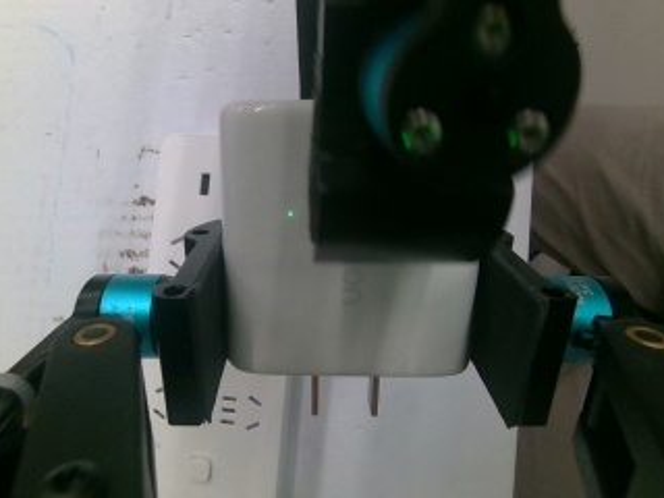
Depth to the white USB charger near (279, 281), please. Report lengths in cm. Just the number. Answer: 8.9
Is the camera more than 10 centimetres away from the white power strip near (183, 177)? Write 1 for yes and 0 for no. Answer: 1
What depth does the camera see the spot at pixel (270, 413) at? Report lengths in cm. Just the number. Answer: 23.8
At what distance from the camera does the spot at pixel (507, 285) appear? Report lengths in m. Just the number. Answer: 0.084
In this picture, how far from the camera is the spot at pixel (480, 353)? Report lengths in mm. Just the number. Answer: 94
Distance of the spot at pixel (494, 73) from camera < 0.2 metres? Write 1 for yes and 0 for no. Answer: 1
